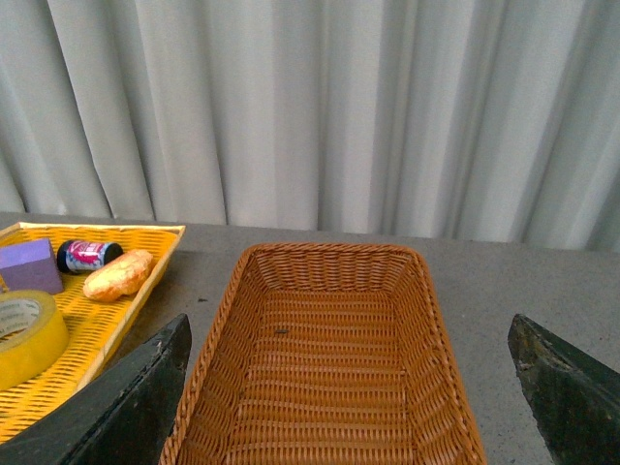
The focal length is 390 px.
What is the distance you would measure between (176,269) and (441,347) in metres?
0.411

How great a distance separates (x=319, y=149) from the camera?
25.60 inches

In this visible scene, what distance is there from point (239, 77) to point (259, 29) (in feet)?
0.258

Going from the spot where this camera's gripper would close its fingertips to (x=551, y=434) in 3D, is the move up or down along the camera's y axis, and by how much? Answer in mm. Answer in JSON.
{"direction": "down", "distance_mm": 20}

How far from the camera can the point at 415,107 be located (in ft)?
2.011

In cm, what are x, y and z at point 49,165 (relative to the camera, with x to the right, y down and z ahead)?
(-46.4, -12.8, 68.0)

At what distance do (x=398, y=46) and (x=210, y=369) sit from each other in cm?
50.5

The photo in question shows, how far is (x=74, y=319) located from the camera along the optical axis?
1.631 feet

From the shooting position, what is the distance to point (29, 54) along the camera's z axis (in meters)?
0.579

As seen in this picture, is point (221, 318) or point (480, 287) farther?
point (480, 287)

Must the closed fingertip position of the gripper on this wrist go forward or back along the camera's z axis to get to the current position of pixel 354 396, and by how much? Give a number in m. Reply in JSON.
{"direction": "forward", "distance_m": 0.289}

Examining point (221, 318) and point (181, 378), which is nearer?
point (181, 378)

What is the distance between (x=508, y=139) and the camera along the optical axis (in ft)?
1.976

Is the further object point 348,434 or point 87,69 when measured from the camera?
point 87,69

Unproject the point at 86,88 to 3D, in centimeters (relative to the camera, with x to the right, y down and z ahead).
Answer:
(-34.5, -22.9, 58.9)

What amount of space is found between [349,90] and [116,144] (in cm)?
39.6

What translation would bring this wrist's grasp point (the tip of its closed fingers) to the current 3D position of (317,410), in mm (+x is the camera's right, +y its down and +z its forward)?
(-1, 147, 276)

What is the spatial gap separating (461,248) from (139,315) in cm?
51.7

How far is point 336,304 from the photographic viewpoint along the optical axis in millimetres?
510

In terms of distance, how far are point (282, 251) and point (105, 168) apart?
0.376 m

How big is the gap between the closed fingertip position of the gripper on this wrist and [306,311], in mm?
406

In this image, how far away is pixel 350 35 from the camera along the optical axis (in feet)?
1.807

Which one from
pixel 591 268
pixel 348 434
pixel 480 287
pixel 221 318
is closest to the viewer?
pixel 348 434

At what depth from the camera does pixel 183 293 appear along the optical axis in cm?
55.4

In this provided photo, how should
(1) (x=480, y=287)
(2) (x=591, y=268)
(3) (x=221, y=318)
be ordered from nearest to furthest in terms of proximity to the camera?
(3) (x=221, y=318), (1) (x=480, y=287), (2) (x=591, y=268)

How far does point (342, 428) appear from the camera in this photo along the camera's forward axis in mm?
359

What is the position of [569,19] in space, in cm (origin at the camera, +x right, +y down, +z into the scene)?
(33.9, -28.6, 50.2)
